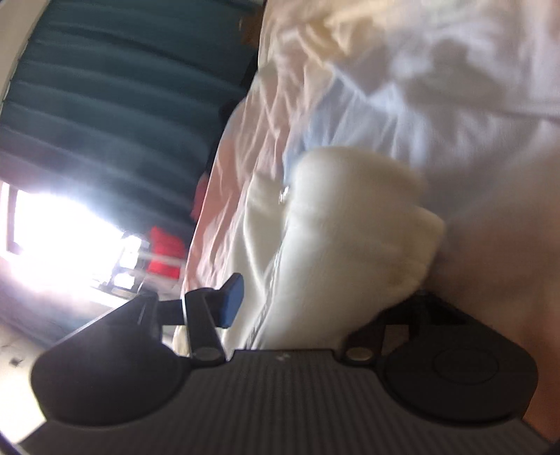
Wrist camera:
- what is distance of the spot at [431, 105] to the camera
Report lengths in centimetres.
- roughly 14.2 cm
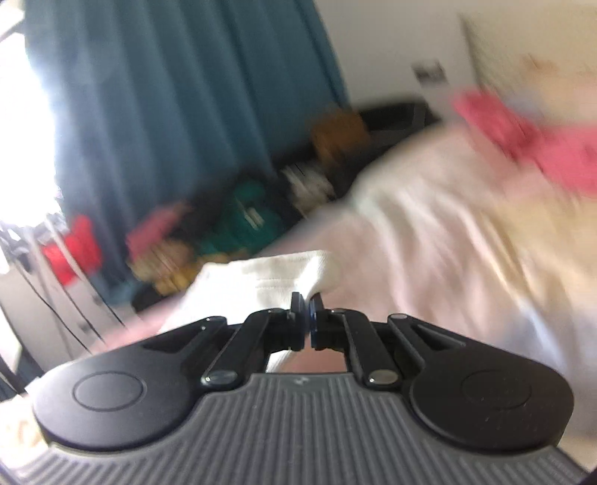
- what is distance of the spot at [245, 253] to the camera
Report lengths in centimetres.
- roughly 101.4 cm
